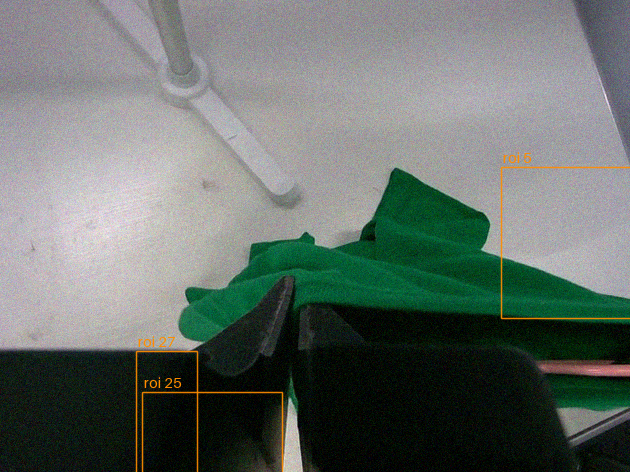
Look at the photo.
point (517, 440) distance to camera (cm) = 3.0
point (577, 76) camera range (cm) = 58.8
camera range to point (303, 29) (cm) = 50.1
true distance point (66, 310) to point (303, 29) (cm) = 44.2
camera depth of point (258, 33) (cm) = 48.7
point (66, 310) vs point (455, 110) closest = point (66, 310)
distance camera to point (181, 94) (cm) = 43.2
